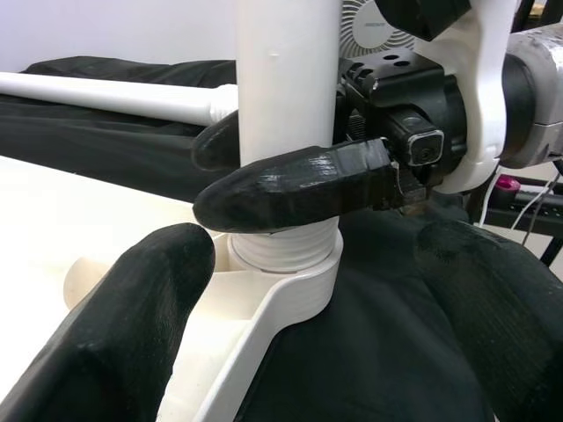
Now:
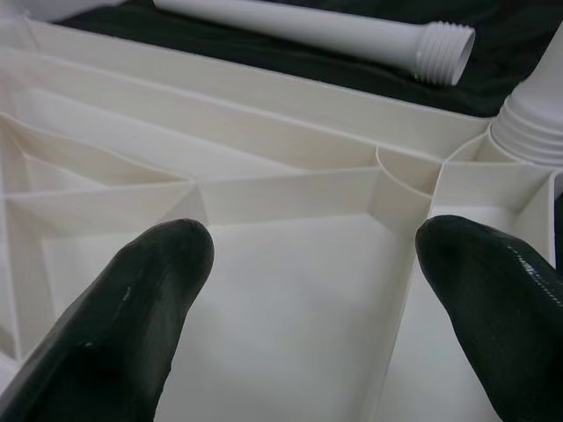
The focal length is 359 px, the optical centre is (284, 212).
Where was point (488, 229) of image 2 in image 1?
on the gripper
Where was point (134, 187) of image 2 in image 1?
out of view
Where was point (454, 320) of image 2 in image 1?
on the gripper
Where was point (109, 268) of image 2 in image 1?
on the gripper
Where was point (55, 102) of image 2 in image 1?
out of view
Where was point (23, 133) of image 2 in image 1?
out of view
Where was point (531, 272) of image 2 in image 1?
on the gripper
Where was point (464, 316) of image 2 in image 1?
on the gripper
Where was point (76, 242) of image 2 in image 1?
out of view
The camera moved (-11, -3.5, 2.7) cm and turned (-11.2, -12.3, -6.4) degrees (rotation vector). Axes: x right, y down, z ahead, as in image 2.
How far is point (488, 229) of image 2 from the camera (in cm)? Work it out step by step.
Match in image 1: it moves with the camera, so can't triangulate
Estimated depth ≈ 7.8 cm
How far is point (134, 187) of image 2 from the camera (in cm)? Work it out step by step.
Match in image 1: out of view, so can't triangulate
Estimated depth ≈ 18.7 cm
